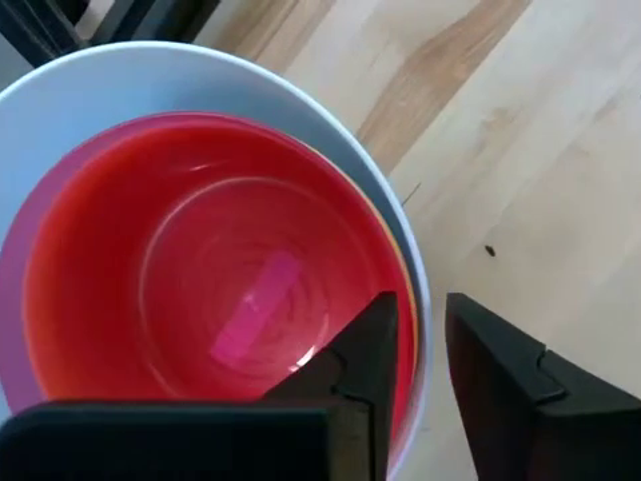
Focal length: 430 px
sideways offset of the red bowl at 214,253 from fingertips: left: 7.1 cm
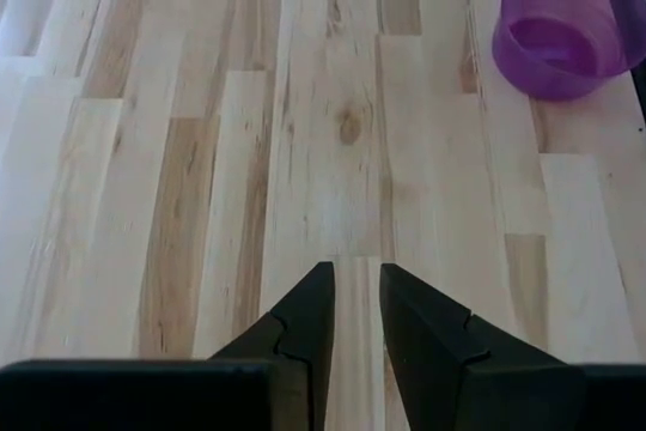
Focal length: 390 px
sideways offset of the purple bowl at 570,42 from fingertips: right: 21.8 cm
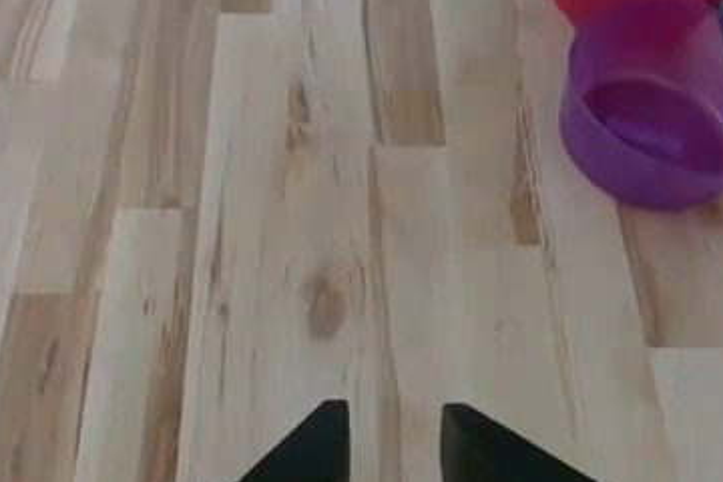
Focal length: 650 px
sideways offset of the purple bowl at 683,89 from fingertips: right: 19.1 cm
